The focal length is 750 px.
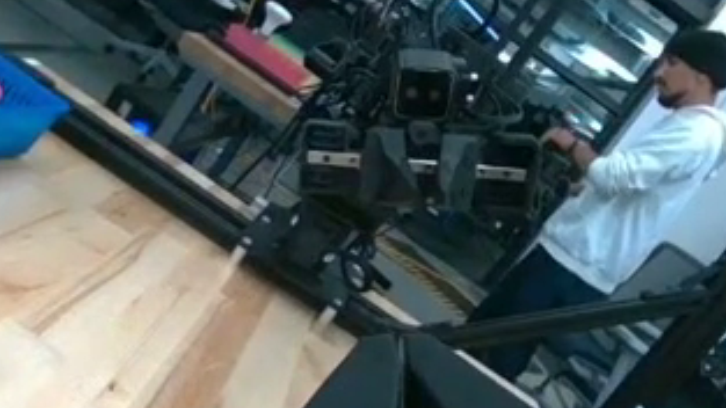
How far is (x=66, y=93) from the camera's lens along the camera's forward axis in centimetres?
86.2

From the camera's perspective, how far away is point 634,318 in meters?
0.735

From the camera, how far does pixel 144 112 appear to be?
257.7 centimetres

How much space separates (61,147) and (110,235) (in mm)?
153

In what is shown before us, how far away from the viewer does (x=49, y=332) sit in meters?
0.439

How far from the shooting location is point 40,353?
0.416 m

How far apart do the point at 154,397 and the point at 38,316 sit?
87mm

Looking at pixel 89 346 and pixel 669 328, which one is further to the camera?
pixel 669 328

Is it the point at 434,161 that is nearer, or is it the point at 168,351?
the point at 168,351

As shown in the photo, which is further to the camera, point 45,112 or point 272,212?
point 272,212

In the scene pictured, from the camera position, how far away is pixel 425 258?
3.384 metres

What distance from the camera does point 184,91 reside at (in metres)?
2.069

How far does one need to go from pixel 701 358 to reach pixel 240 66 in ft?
4.911

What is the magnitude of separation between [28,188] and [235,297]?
0.637 ft

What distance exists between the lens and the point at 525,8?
11.437 feet

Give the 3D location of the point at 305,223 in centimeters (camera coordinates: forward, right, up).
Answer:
(75.7, -5.9, -2.1)

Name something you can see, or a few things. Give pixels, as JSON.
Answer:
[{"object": "person", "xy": [643, 165]}]

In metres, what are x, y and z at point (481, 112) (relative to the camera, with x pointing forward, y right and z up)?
(0.651, 0.100, 0.077)
